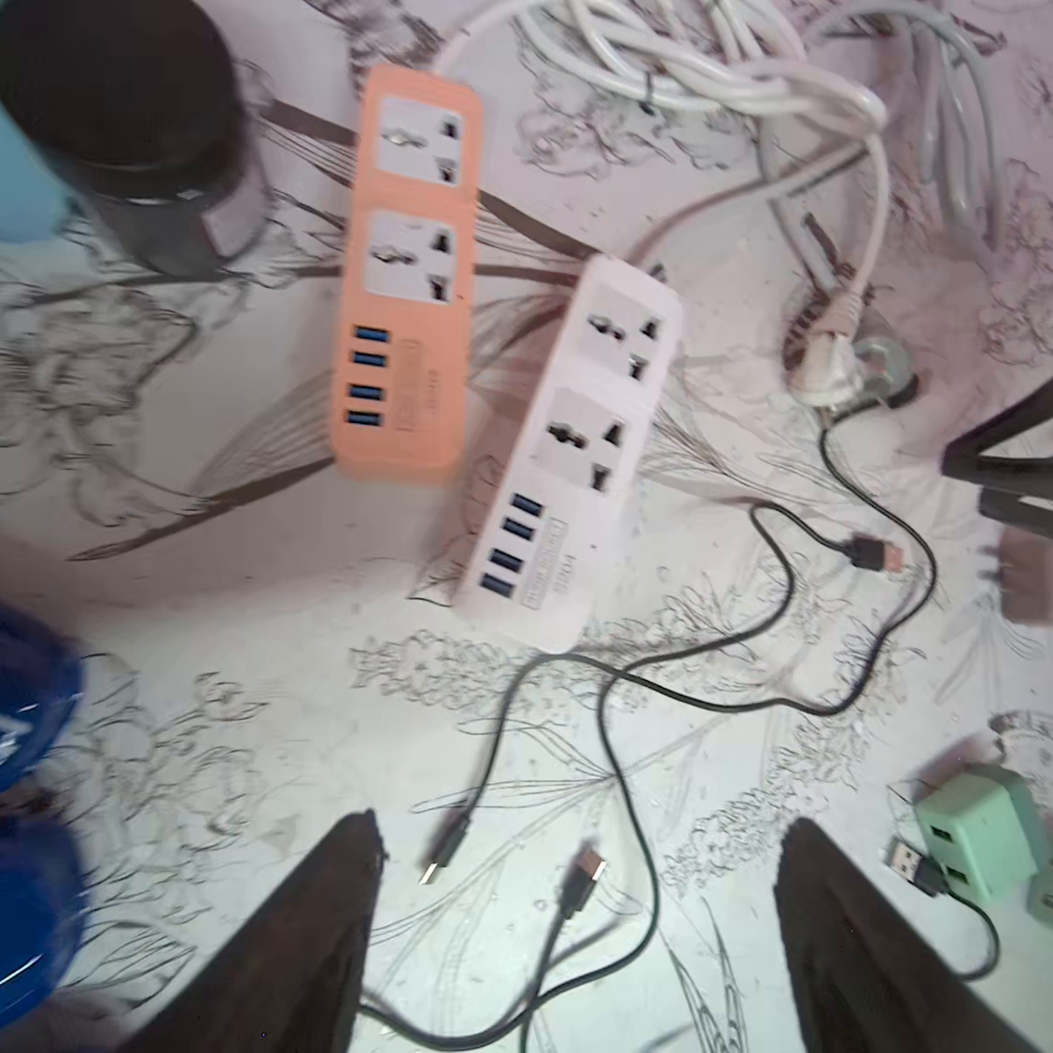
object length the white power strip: 157 millimeters
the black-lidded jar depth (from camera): 184 millimeters
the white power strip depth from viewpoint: 227 millimeters
